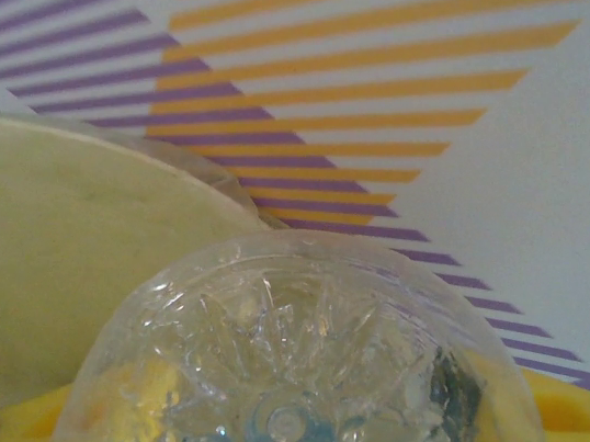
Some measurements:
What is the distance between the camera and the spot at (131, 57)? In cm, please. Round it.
Its depth is about 15 cm.
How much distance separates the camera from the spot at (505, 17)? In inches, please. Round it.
Depth: 4 in.
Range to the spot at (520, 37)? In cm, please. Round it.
9 cm from the camera.
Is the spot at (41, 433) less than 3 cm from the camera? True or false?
False.
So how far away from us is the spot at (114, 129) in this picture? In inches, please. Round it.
The camera is 7 in from the spot at (114, 129).
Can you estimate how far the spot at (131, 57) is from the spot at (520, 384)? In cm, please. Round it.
Estimated: 15 cm.
